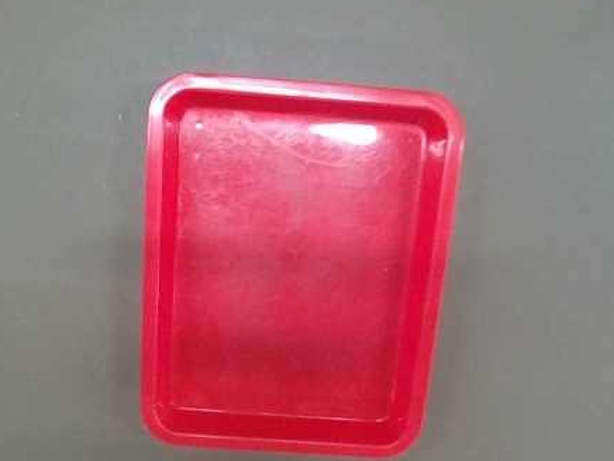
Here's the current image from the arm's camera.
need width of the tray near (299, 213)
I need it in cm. 26.3 centimetres
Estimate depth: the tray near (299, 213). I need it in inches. 19.5 inches
